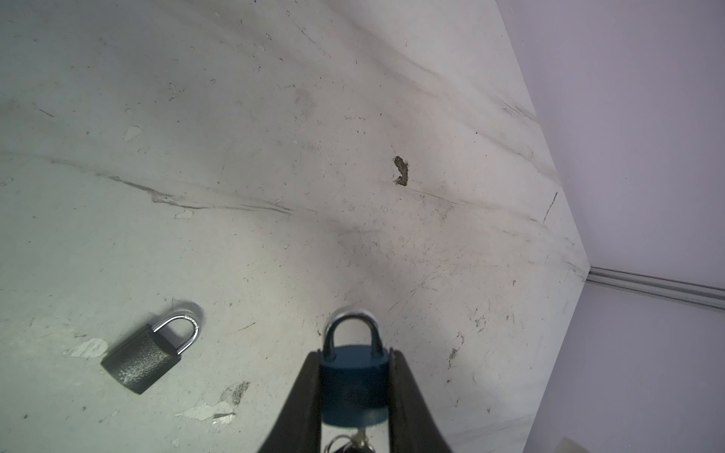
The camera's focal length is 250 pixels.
Q: How far is the spot at column 393, row 282 beyond the spot at column 218, row 163 as seen from the camera?
A: roughly 9.9 cm
Q: How far apart are the silver shackle at column 375, row 338 and the spot at column 309, row 167 in real space, point to point?
A: roughly 16.5 cm
Q: Can you tell how far the spot at column 309, row 167 is from the camera?
A: roughly 22.6 cm
Q: When you look at this picture and think about how far things are from the camera, which would you say is nearer, the spot at column 161, row 413 or the silver shackle at column 375, row 338?
A: the silver shackle at column 375, row 338
Q: the depth at the spot at column 647, row 199?
A: roughly 44.7 cm
Q: From where the camera is, is the spot at column 511, row 268 the more distant one compared to the spot at column 368, row 160? (Y/N)
A: Y
